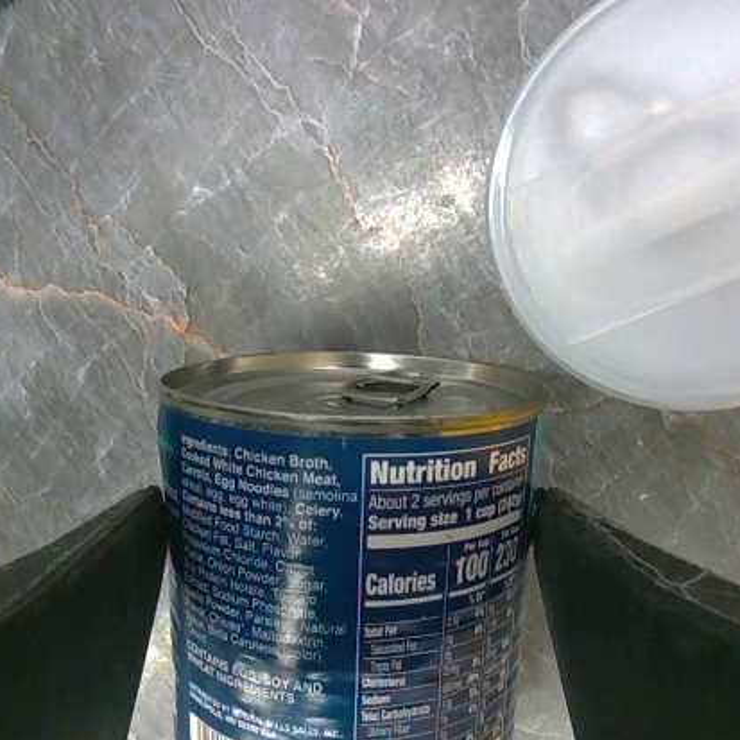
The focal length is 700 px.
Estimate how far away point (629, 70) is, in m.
0.11
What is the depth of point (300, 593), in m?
0.12
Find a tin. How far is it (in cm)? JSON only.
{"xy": [350, 488], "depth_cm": 11.5}
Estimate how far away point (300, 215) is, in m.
0.20
